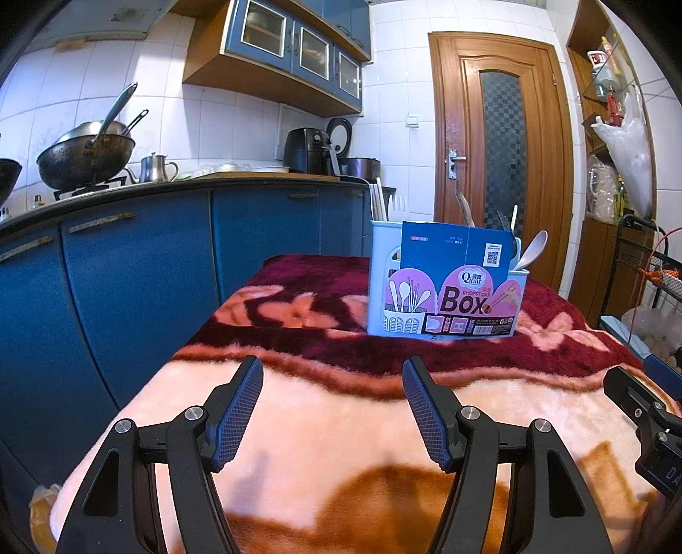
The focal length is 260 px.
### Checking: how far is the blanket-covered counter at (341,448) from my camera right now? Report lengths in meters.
0.142 meters

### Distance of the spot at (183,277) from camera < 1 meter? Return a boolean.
true

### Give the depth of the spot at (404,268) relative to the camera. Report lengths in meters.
0.247 meters

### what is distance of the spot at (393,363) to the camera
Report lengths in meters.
0.221 meters

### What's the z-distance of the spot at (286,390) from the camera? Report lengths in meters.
0.190 meters

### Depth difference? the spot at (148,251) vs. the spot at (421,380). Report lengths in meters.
0.364 meters

